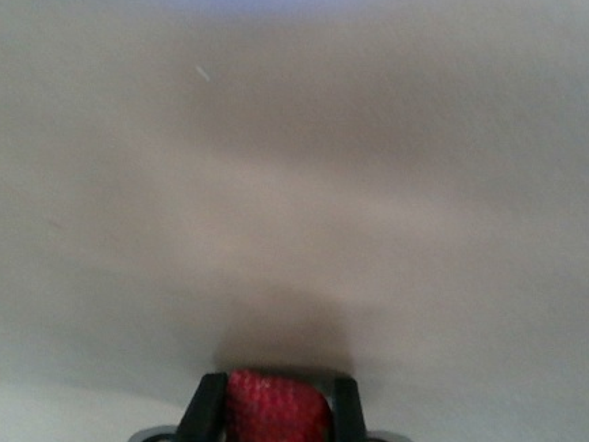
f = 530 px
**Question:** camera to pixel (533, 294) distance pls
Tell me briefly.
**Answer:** 137 millimeters from the camera.

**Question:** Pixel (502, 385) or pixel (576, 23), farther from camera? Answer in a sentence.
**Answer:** Pixel (502, 385) is farther.

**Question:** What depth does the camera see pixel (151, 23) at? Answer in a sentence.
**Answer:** The camera is 114 millimeters from pixel (151, 23).

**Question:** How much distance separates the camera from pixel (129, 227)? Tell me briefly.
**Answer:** Roughly 138 millimeters.

